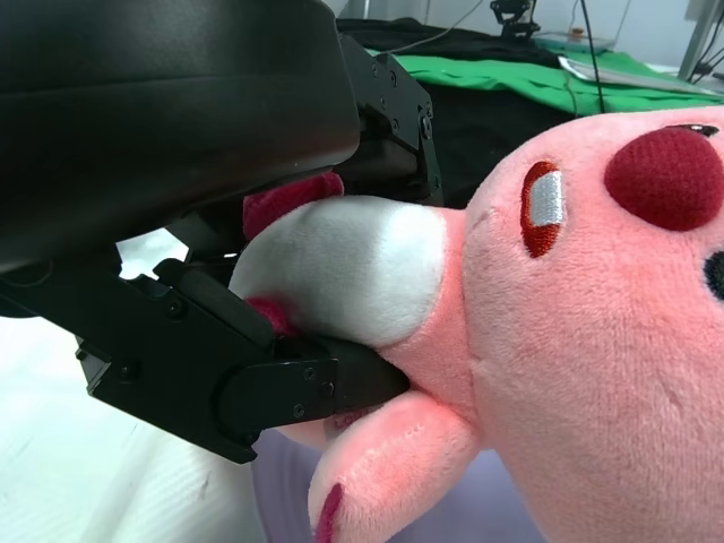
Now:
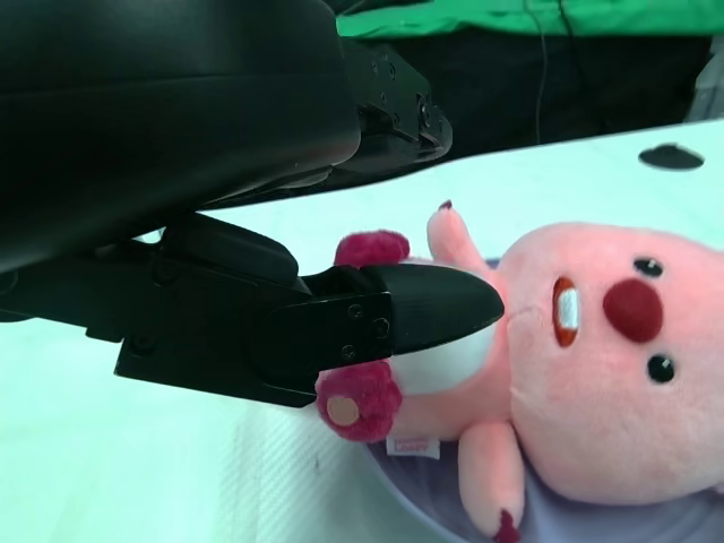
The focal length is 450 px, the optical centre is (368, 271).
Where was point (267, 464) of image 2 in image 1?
[152, 469]
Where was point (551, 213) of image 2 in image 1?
hidden
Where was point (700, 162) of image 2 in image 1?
hidden
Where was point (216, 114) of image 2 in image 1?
on the gripper
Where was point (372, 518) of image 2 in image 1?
out of view
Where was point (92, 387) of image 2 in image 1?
[2, 340]
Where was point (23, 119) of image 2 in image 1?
on the gripper
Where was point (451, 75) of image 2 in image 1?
[480, 131]
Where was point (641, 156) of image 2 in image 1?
hidden
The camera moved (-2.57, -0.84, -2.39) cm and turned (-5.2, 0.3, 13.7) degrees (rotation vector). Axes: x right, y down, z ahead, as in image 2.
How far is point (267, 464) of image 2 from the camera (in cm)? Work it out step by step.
Same point in image 1: (152, 469)
Lens distortion: small
With the camera's turn undone = (152, 469) rotated by (5.2, -0.3, -13.7) degrees = (204, 466)
Shift in x = 204 - 267 = -63 px
Pixels from centre = 204 - 368 = -164 px
Depth = (focal length · move right - pixels from centre · move ahead) / shift = (450 · (-2.57) - (-164) · (-2.39)) / (-63) = (-1156.5 - 391.96) / (-63) = -1548.46 / (-63) = 24.6 cm
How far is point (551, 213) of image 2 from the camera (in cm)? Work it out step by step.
Same point in image 1: hidden, so can't triangulate
Depth by eye ≈ 42.5 cm
